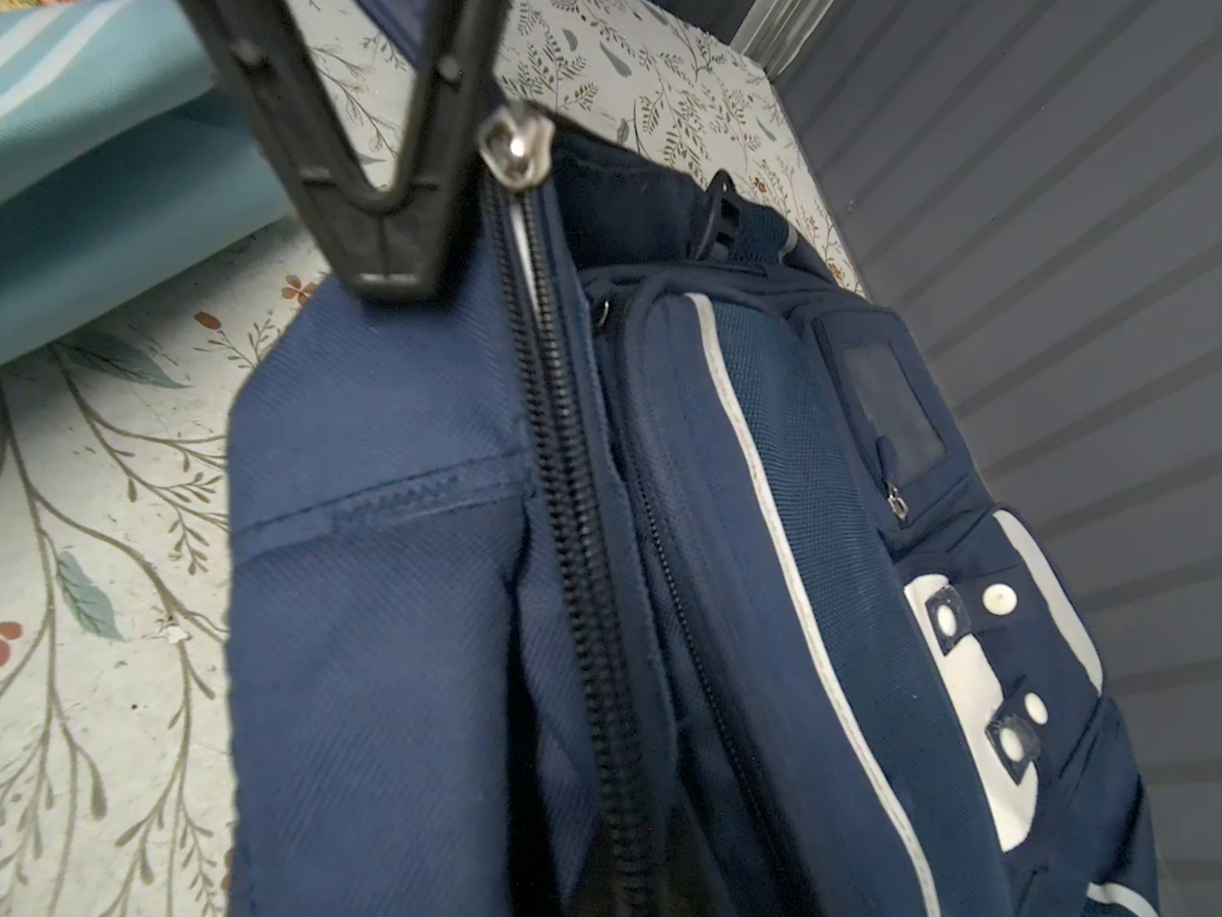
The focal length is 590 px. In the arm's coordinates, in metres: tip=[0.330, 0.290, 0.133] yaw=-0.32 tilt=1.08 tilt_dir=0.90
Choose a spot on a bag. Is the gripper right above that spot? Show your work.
Bag: at (508, 458)
Going straight down, the gripper lands at: (425, 852)
Error right in the image ≈ -0.034 m, after correcting for the viewing angle (in raw pixels, the point is right of the landing spot)
Error up in the image ≈ 0.051 m
Image right, in the arm's axes = (cos(yaw), sin(yaw)) = (cos(-0.32), sin(-0.32)) = (0.949, -0.315)
Image up, in the arm's axes = (-sin(yaw), cos(yaw)) = (0.315, 0.949)
Move = error right × image right + error up × image up = -0.034 × (0.949, -0.315) + 0.051 × (0.315, 0.949) = (-0.016, 0.059) m
Goal = tip + move = (0.330, 0.290) + (-0.016, 0.059) = (0.314, 0.349) m
Distance to move = √((-0.016)² + 0.059²) = 0.061 m
Lined up (within 0.02 m)? 0.061 ≥ 0.02, so no
